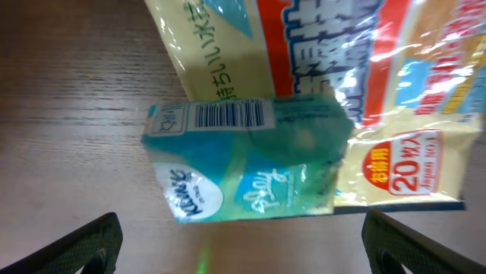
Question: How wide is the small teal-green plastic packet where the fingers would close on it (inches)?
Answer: 2.7 inches

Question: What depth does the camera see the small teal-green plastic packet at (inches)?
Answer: 3.3 inches

